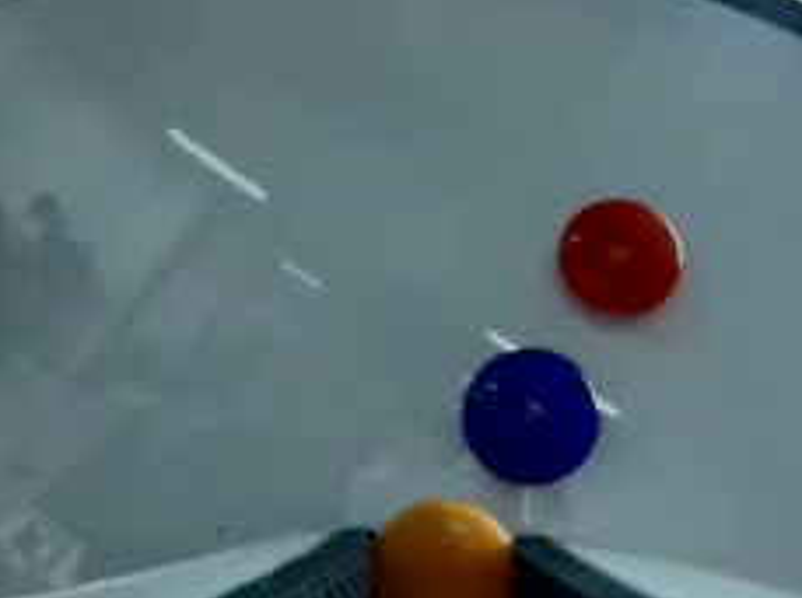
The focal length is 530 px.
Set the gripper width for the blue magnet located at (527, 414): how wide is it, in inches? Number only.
1.1
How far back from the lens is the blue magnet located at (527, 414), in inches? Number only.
4.0
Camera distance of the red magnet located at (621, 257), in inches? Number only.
4.4
